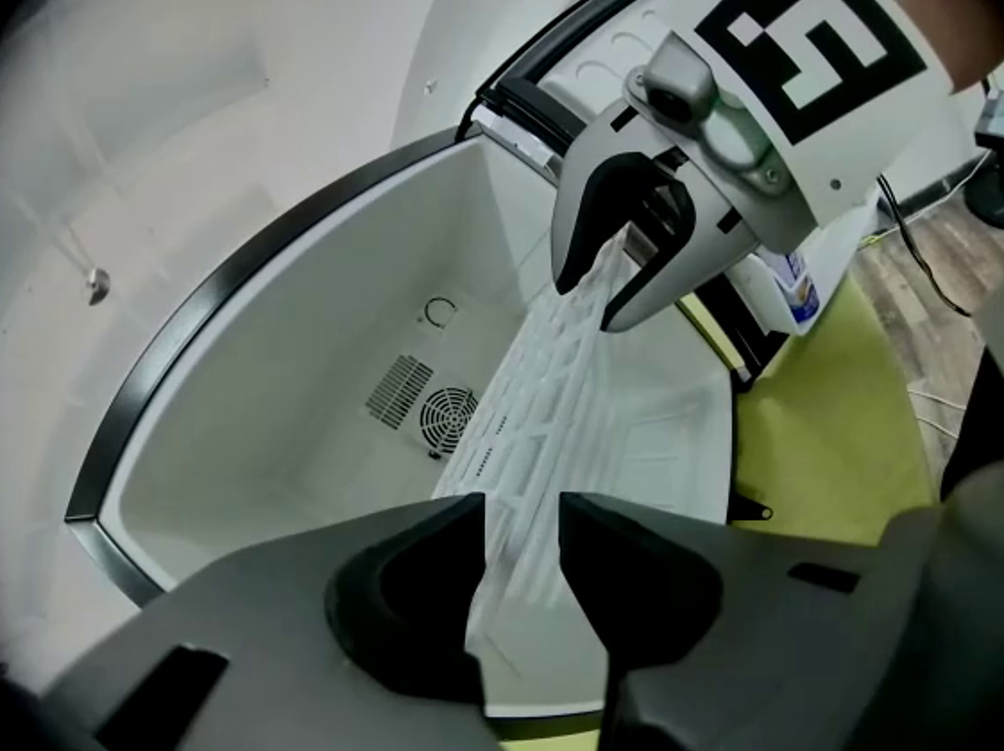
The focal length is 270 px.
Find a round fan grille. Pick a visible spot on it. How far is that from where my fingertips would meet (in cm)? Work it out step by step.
Where the fingertips would meet: pixel (543, 485), depth ~ 11.0 cm
Round fan grille: pixel (446, 412), depth ~ 32.9 cm
Forward = object depth - fingertip depth = 32.9 - 11.0 = 21.9 cm
Right of the fingertips ~ -10.6 cm
Down from the fingertips ~ 1.1 cm
Distance = sqrt(forward**2 + right**2 + down**2) = sqrt(21.9**2 + (-10.6)**2 + 1.1**2) = 24.4 cm
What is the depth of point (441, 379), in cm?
34.1
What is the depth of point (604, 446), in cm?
41.7
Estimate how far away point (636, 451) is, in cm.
38.0
